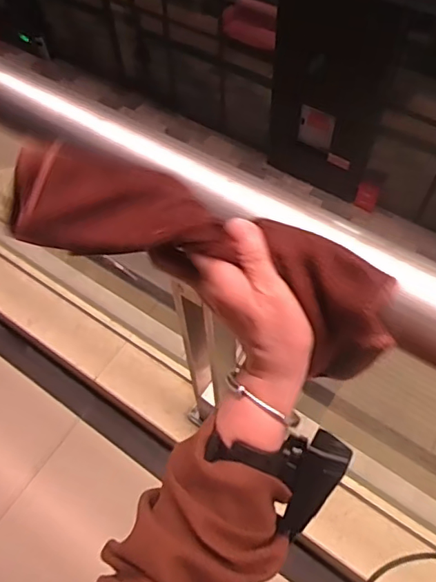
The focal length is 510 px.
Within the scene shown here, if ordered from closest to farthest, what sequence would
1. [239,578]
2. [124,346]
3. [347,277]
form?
1. [347,277]
2. [239,578]
3. [124,346]

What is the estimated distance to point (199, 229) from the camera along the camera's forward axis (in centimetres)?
32.8

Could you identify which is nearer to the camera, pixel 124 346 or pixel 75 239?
pixel 75 239

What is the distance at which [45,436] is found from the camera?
124.2 centimetres

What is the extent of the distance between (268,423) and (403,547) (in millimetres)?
931

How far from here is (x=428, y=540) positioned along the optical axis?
1087mm

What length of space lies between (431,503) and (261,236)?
3.266 feet

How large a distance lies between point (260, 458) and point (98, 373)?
98.1cm

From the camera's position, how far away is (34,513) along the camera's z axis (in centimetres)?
132.1

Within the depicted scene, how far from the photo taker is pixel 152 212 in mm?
336

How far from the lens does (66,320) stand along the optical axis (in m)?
1.362

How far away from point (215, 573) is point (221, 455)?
71 mm

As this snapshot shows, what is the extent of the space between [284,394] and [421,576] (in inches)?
36.92

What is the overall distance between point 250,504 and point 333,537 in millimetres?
870

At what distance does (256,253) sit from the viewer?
0.331 meters

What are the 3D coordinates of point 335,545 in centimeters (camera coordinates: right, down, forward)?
(24.3, 52.3, 110.5)

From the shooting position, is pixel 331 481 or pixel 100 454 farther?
pixel 100 454

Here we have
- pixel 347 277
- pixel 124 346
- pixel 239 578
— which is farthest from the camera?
pixel 124 346

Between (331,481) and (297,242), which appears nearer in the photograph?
(297,242)

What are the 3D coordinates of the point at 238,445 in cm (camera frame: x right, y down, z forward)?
(1.4, 10.5, 35.8)

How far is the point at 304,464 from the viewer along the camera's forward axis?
14.63 inches

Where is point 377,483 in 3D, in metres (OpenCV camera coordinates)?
(0.330, 0.397, 1.100)

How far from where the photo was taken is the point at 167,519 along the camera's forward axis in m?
0.355
